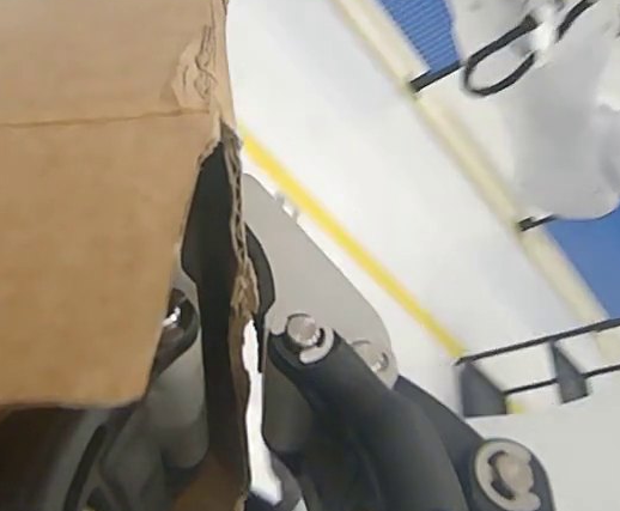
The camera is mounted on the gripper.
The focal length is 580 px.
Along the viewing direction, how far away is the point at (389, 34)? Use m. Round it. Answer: The depth is 3.16m.
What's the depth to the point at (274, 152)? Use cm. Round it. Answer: The depth is 200cm.
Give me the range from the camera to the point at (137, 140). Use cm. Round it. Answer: It's about 8cm away.
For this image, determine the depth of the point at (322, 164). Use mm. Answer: It's about 2234mm away.
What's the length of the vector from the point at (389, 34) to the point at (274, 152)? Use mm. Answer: The distance is about 1568mm.
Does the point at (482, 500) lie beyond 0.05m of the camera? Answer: yes
